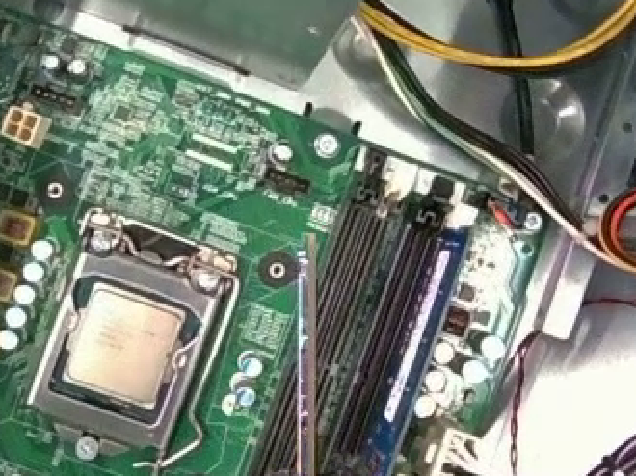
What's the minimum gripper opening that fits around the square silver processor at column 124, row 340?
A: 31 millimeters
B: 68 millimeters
A
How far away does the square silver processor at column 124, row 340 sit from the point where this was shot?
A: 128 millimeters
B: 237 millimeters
B
